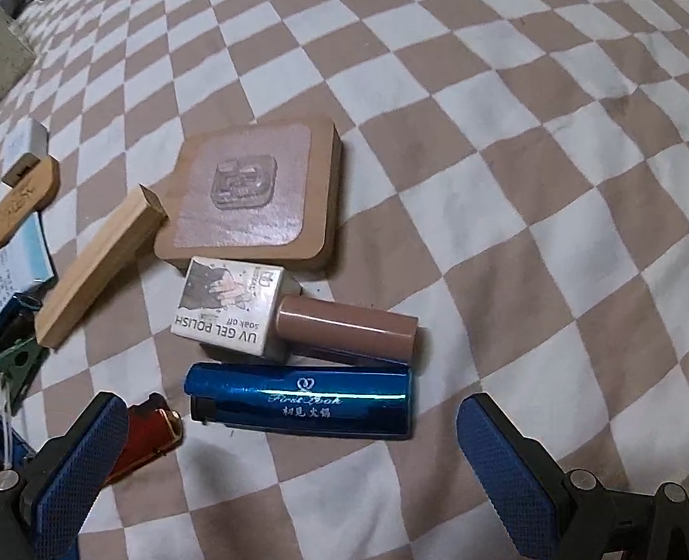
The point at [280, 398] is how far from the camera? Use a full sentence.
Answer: The point at [280, 398] appears at a camera distance of 122 mm.
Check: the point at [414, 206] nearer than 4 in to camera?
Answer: No.
